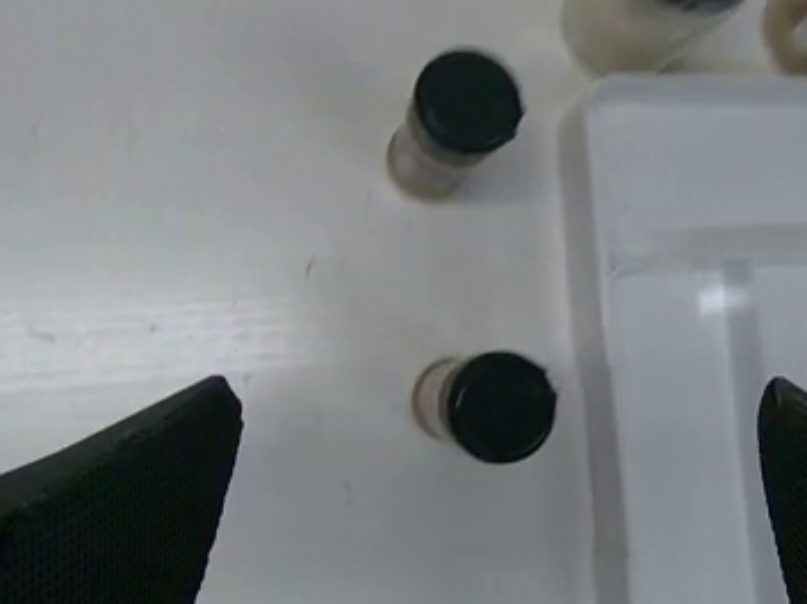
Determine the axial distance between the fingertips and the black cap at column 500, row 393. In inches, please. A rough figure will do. 4
